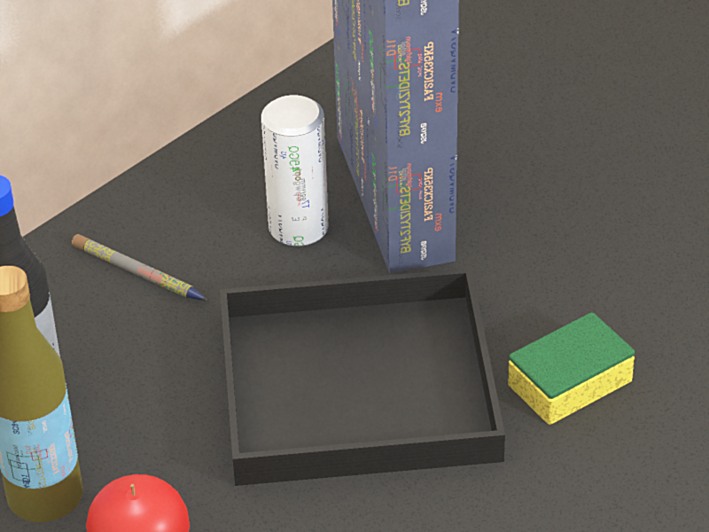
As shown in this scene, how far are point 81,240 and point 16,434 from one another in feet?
1.06

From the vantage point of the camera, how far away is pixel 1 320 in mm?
1540

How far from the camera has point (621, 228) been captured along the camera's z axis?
189.9cm

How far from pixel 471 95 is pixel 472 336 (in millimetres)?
326

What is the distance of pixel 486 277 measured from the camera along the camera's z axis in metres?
1.86

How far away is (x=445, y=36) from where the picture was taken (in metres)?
1.70

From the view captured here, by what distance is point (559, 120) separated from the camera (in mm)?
2011

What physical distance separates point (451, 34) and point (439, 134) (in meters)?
0.10

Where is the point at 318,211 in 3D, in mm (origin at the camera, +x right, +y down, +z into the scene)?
(-31, -47, 1869)

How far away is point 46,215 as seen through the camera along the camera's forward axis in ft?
7.41

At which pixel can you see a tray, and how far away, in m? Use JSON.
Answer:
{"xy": [359, 377], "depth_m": 1.769}

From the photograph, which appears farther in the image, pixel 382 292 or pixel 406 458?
pixel 382 292

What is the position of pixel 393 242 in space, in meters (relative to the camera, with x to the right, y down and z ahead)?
(0.034, -0.020, 1.839)

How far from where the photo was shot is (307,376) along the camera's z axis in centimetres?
177.1

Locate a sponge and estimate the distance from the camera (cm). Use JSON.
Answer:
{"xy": [571, 368], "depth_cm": 172.5}

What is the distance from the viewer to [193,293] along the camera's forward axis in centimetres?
183.8

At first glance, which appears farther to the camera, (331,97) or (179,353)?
(331,97)

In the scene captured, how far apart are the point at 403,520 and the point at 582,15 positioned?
2.207 feet

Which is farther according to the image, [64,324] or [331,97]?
[331,97]
